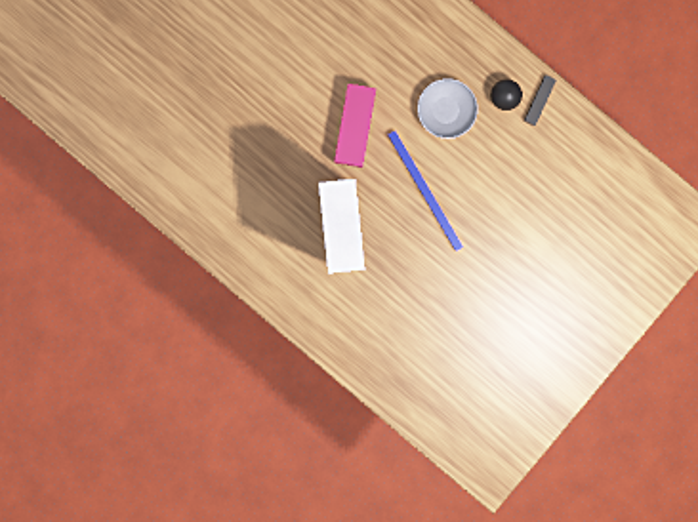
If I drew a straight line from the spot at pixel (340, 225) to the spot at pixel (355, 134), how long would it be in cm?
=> 20
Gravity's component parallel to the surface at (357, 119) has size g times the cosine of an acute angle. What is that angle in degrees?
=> 90
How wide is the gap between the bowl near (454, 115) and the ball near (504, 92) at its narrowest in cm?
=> 2
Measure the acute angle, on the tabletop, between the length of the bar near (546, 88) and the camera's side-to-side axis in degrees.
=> 65
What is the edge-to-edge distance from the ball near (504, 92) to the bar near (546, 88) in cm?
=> 2
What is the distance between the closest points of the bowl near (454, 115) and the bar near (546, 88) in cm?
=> 7
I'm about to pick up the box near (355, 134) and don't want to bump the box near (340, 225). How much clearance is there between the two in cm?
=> 2
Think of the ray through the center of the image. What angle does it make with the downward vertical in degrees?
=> 3
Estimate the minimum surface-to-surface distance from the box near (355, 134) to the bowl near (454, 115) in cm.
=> 6
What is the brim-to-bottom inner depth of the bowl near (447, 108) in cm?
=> 2
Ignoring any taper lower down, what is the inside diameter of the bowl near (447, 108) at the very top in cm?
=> 8
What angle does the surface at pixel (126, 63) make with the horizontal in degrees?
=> 0
